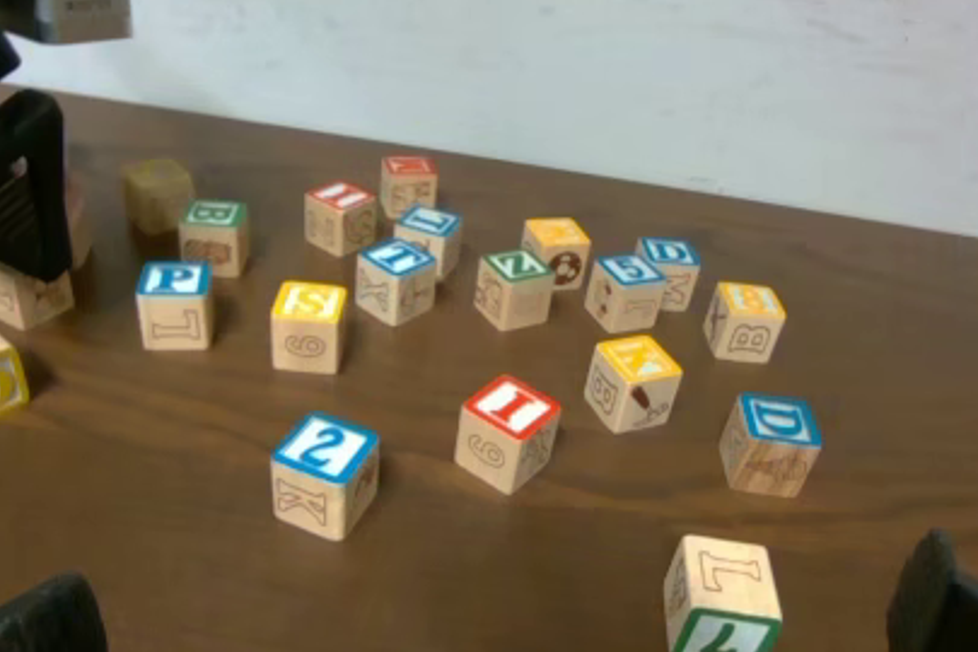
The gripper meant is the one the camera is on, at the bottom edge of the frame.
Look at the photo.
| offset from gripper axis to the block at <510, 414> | right 7 mm / down 78 mm |
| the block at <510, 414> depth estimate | 312 mm |
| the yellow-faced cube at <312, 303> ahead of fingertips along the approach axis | 260 mm |
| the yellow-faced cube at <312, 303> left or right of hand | left |
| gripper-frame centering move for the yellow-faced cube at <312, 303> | left 82 mm / down 53 mm |
